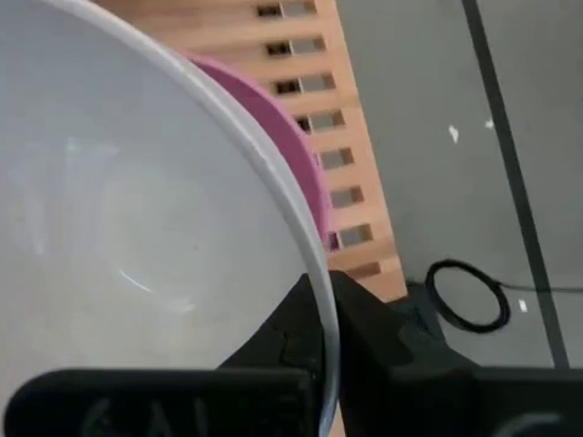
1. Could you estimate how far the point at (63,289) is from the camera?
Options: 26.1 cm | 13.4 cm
13.4 cm
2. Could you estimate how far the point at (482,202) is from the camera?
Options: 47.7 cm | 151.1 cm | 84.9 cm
151.1 cm
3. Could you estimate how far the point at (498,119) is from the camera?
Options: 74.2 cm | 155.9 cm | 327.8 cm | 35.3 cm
155.9 cm
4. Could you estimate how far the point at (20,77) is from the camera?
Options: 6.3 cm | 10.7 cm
10.7 cm
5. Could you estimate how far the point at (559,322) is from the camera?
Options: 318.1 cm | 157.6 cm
157.6 cm
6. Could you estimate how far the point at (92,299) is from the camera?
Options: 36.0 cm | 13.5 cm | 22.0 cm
13.5 cm
